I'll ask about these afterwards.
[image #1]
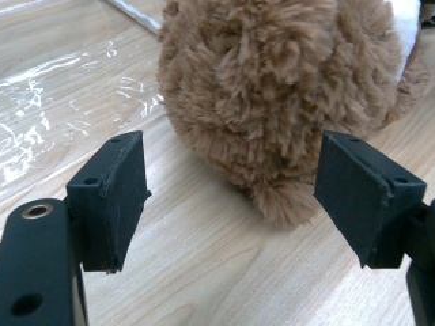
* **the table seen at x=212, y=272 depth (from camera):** 16 centimetres
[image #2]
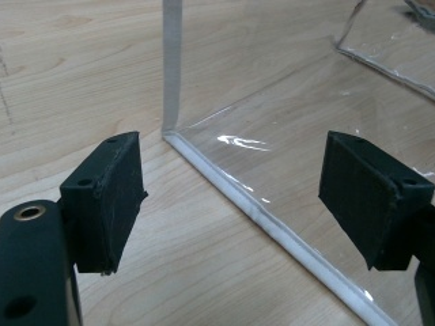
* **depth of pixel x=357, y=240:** 9 centimetres
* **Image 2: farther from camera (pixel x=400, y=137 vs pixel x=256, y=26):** pixel x=256, y=26
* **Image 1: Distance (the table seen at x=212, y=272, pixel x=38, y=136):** 15 centimetres
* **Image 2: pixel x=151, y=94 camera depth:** 25 centimetres
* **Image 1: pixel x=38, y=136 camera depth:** 20 centimetres
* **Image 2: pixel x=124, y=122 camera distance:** 23 centimetres
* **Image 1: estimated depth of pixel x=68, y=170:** 18 centimetres
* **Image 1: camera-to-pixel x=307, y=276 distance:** 16 centimetres
